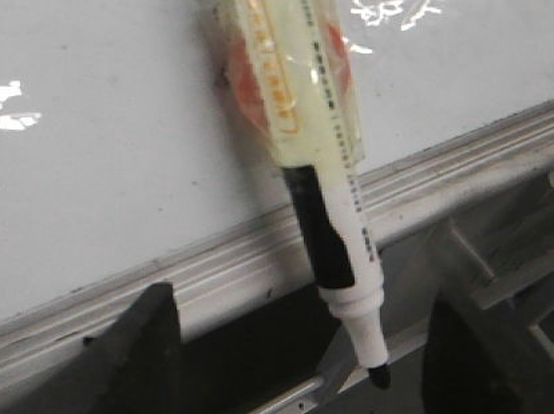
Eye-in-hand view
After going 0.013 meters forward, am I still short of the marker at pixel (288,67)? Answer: yes
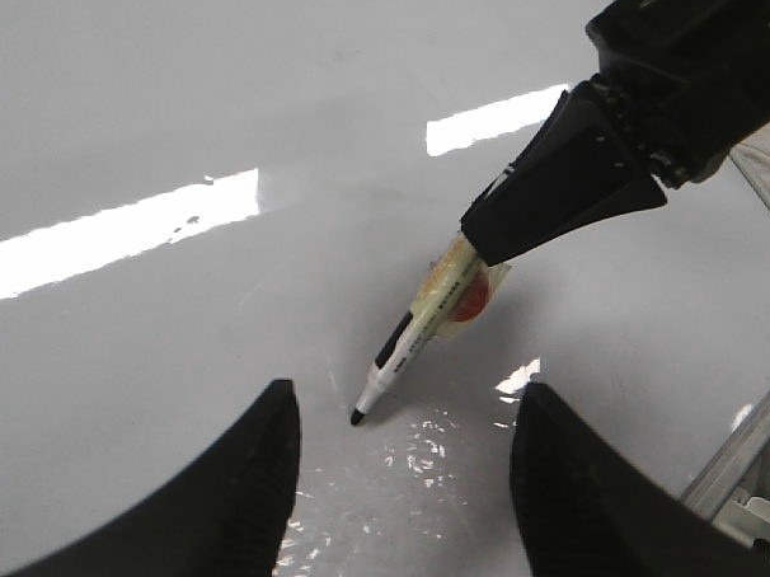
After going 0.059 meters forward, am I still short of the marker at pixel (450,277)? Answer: yes
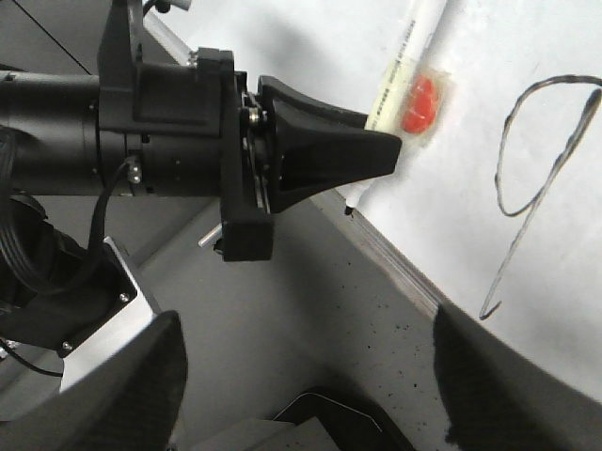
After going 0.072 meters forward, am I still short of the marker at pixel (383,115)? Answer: yes
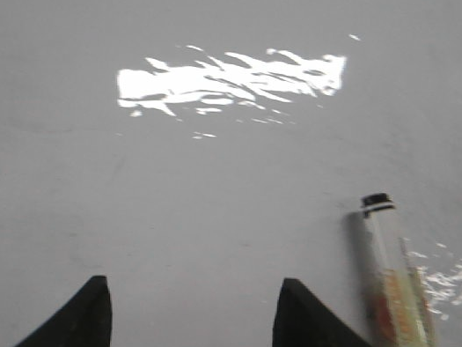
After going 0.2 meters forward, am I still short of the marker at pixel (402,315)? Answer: no
